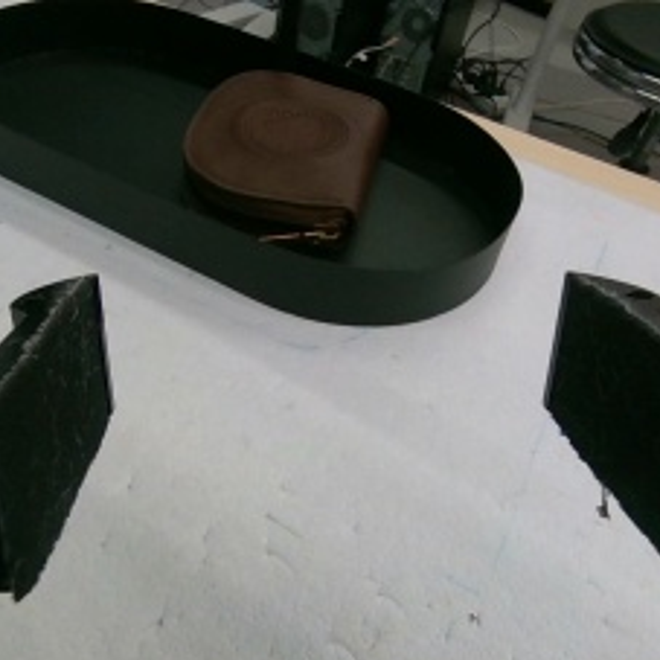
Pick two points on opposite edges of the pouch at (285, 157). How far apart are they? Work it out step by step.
True span ~ 8.4 cm
Edge pixels: (187, 125), (367, 185)
Apparent span = sqrt((367 - 187)**2 + (185 - 125)**2) = 190 px
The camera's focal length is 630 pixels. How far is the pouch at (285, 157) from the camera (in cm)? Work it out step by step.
Distance from the camera = focal length * true span / apparent span = 630 * 8.4 / 190 = 27.9 cm
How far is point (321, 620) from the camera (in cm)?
16.8
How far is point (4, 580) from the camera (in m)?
0.08
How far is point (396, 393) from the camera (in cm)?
22.4
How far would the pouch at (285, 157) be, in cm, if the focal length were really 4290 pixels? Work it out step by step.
Distance from the camera = focal length * true span / apparent span = 4290 * 8.4 / 190 = 189.7 cm
